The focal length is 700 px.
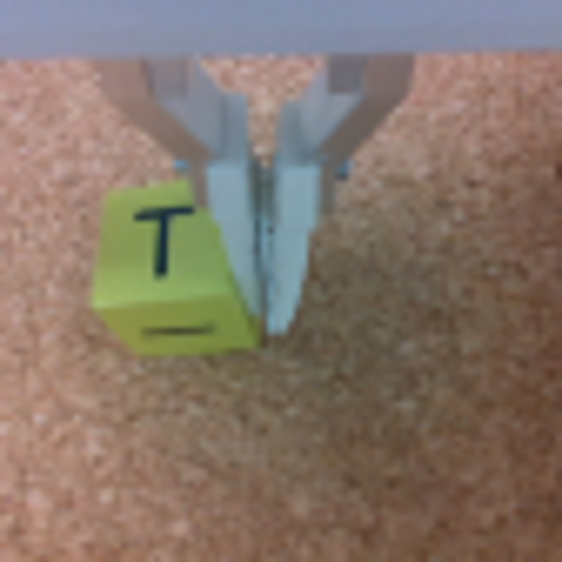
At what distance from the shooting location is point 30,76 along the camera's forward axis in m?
0.247

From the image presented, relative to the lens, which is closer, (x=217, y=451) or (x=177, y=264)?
(x=217, y=451)

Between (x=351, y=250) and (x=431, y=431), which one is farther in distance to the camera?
(x=351, y=250)

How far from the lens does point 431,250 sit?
0.645 ft

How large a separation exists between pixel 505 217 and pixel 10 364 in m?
0.144

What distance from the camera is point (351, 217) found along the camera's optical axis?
20.5cm

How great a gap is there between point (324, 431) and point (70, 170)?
0.118m

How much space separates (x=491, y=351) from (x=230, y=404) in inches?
2.69

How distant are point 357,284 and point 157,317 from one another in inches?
3.49

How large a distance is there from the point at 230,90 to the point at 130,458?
123 mm

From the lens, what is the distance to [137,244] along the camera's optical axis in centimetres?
24.8

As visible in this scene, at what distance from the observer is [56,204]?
220mm

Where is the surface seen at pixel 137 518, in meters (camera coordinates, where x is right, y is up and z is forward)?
(-0.036, -0.057, 0.171)

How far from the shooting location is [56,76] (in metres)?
0.246

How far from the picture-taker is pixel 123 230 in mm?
251

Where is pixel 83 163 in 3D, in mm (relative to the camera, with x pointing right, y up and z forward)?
(-65, 38, 226)

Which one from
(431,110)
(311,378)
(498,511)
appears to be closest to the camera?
(498,511)

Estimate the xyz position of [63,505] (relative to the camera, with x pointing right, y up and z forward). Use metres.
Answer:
(-0.055, -0.055, 0.175)

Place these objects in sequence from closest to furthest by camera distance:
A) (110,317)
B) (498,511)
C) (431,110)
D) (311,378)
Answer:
1. (498,511)
2. (311,378)
3. (431,110)
4. (110,317)

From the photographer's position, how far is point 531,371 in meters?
0.177

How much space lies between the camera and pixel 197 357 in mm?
190

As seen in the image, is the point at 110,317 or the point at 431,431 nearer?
the point at 431,431
